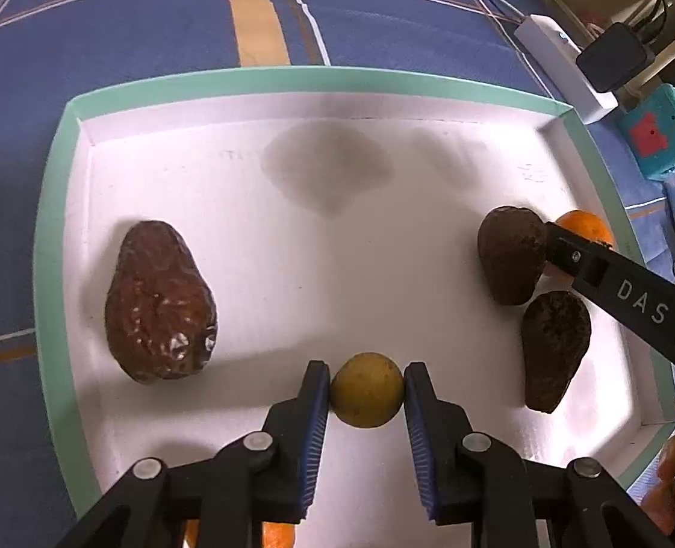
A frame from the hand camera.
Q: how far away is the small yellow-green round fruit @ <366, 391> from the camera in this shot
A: 11.1 cm
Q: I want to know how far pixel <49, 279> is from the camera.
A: 9.5 cm
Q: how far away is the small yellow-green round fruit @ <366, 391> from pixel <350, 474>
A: 4.2 cm
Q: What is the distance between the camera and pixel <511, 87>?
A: 23.3 cm
